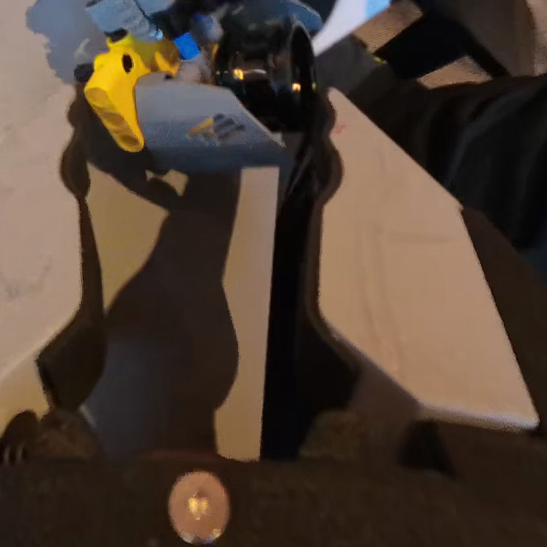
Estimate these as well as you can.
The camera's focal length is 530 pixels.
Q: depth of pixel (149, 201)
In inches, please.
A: 6.2 in
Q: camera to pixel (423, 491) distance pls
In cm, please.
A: 6.0 cm
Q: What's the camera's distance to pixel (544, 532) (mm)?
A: 64 mm
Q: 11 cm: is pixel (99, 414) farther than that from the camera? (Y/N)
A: Y
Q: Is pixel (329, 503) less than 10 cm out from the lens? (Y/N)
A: Y
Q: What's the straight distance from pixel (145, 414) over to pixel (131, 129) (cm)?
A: 7.8 cm
